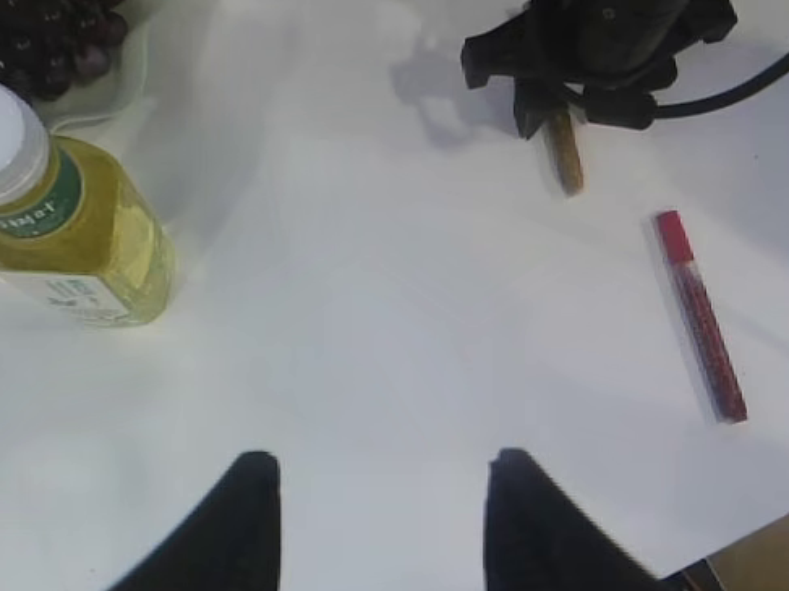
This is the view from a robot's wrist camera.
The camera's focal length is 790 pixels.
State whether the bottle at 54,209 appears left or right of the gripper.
left
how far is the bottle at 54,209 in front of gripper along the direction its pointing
19.7 centimeters
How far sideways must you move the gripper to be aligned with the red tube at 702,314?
right 19.2 centimeters
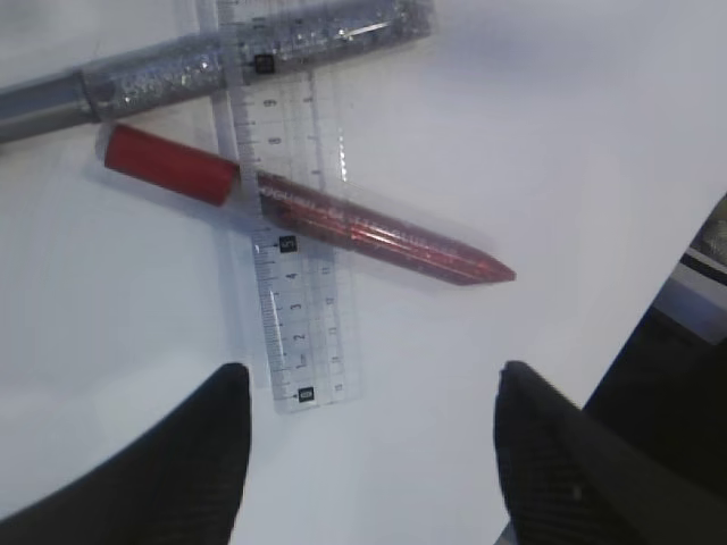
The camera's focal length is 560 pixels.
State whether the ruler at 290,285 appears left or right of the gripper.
left
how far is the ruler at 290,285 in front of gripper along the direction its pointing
6.2 centimeters
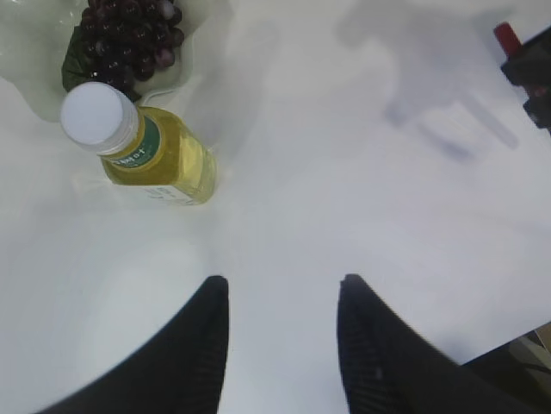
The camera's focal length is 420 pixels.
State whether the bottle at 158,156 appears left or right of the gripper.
left
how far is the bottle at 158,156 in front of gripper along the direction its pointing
19.4 centimeters
